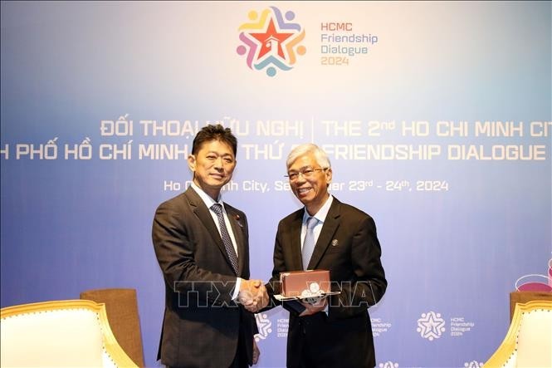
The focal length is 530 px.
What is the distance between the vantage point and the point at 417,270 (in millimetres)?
4531

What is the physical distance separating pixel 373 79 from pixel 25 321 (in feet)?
10.8

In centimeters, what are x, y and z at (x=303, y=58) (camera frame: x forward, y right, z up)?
(455, 24, 108)

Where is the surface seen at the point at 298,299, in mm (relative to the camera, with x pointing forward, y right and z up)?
(2600, 110, -566)

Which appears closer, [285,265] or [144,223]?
[285,265]

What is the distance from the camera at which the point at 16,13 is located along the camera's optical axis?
462 centimetres

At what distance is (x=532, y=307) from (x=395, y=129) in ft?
7.29

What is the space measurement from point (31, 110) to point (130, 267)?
1.61 metres

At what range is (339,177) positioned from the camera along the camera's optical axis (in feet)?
15.0

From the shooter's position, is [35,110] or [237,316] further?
[35,110]

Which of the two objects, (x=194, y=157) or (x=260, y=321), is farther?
(x=260, y=321)

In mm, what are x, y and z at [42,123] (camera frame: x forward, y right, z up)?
(4562, -2009, 522)

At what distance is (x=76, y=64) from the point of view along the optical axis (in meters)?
4.58

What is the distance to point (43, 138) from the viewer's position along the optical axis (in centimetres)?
456

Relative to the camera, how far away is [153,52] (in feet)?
15.0

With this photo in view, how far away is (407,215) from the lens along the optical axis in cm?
453

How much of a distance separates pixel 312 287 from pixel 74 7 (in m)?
3.47

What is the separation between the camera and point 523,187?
180 inches

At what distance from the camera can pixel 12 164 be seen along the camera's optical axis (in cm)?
458

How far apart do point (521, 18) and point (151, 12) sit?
10.6 feet

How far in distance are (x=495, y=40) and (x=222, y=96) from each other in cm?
241
